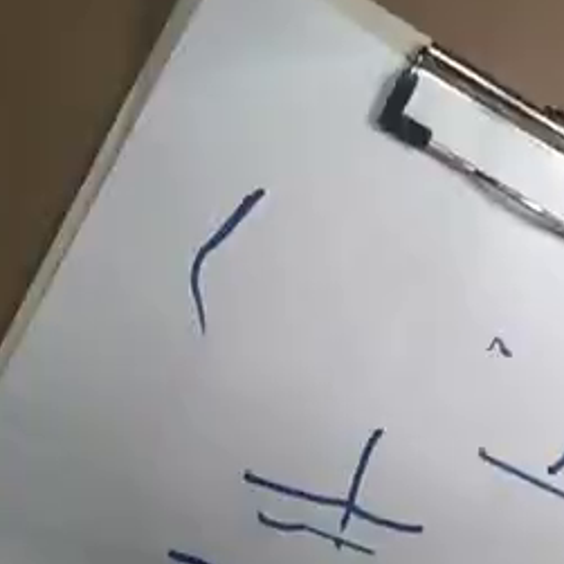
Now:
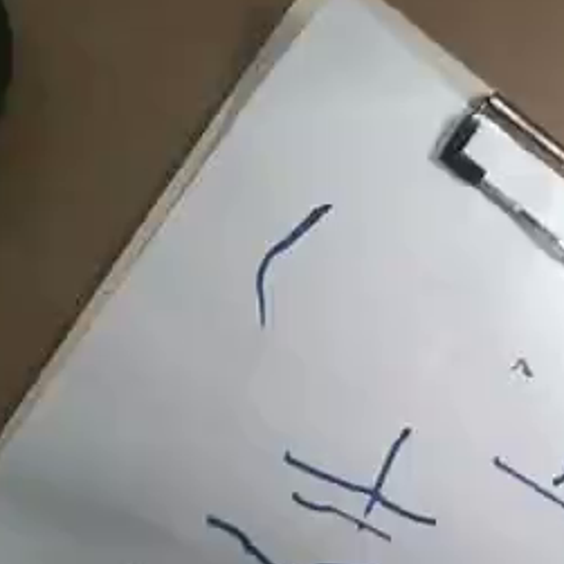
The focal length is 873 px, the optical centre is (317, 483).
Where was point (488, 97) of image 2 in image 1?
[426, 47]
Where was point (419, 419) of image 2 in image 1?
[389, 417]
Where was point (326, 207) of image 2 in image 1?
[259, 193]
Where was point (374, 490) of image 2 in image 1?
[348, 502]
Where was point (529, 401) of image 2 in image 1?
[510, 383]
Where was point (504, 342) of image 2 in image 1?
[475, 321]
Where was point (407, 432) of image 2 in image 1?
[378, 434]
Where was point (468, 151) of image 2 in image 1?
[409, 111]
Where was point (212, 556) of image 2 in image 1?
out of view
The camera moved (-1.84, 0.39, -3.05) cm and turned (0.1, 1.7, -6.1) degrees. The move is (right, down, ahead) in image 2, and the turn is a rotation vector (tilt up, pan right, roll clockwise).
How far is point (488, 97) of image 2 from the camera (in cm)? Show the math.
In image 1: (426, 47)
Lens distortion: small
With the camera's turn undone = (426, 47) rotated by (-0.1, -1.7, 6.1) degrees = (445, 63)
Shift in x = 445 - 488 = -43 px
Pixels from centre = 445 - 317 = 128 px
Depth = (focal length * move right - pixels from centre * move ahead) / shift = (873 * (-1.84) - 128 * (-3.05)) / (-43) = (-1606.32 - (-390.4)) / (-43) = -1215.92 / (-43) = 28.3 cm
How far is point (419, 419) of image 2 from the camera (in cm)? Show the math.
In image 1: (389, 417)
Lens distortion: small
With the camera's turn undone = (389, 417) rotated by (-0.1, -1.7, 6.1) degrees = (370, 425)
Shift in x = 370 - 419 = -49 px
Pixels from centre = 370 - 317 = 53 px
Depth = (focal length * move right - pixels from centre * move ahead) / shift = (873 * (-1.84) - 53 * (-3.05)) / (-49) = (-1606.32 - (-161.65)) / (-49) = -1444.67 / (-49) = 29.5 cm
